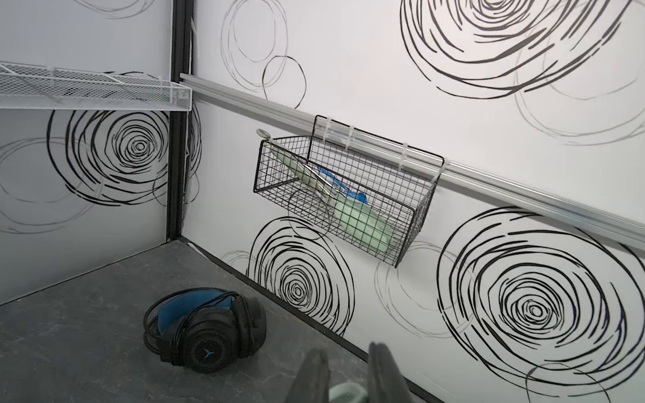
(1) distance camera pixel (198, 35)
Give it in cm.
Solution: 75.9
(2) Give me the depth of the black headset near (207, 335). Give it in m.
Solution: 0.522
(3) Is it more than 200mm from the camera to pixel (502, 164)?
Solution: yep
